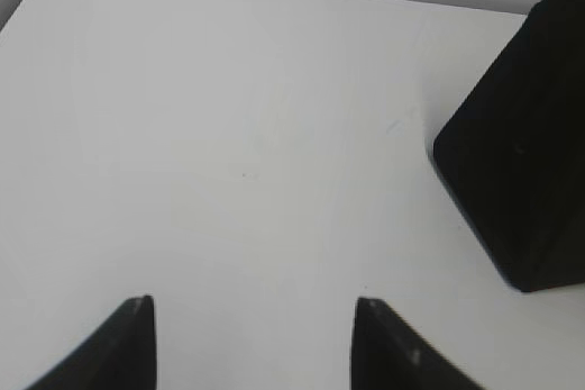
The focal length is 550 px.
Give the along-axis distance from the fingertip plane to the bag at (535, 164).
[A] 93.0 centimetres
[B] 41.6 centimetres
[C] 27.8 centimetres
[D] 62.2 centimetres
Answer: [C]
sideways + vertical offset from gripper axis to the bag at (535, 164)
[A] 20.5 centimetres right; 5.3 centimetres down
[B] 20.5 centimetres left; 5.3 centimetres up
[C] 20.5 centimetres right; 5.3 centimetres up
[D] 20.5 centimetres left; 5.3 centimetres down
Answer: [A]
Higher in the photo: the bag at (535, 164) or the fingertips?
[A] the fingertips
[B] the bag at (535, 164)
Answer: [B]
